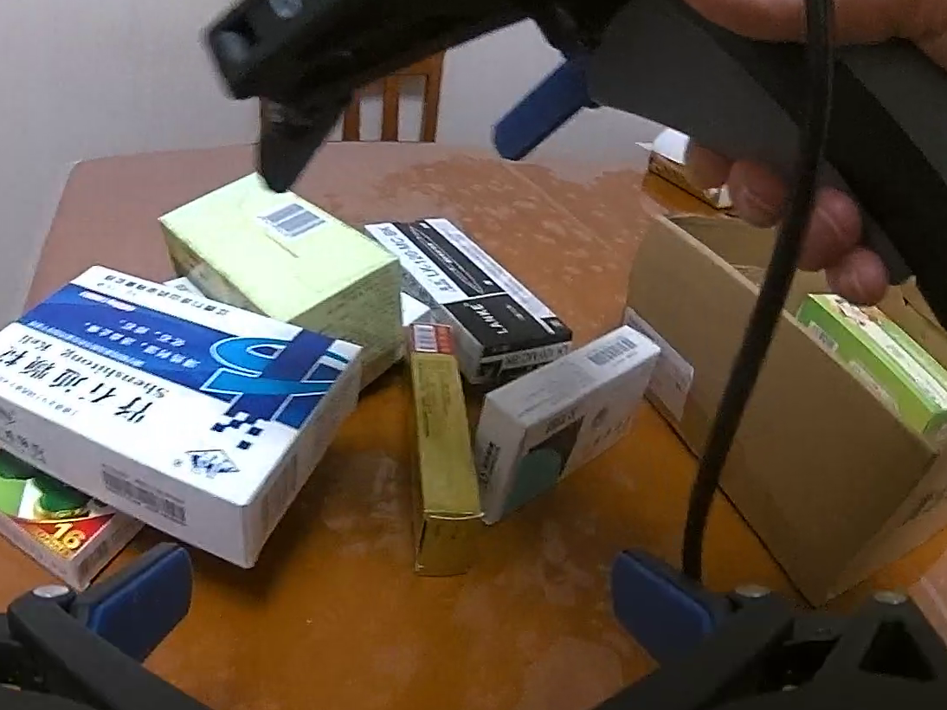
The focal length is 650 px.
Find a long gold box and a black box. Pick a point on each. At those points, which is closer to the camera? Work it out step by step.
Long gold box: pixel (441, 439), depth ≈ 27.8 cm
Black box: pixel (472, 300), depth ≈ 36.5 cm
Comparison: 27.8 < 36.5
Closer: long gold box
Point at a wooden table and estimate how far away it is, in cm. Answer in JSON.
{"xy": [376, 629], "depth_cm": 24.4}
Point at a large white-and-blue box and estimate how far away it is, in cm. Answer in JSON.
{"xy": [151, 413], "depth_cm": 21.1}
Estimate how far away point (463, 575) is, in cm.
27.0
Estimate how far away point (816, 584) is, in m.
0.261
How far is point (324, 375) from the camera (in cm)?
24.4
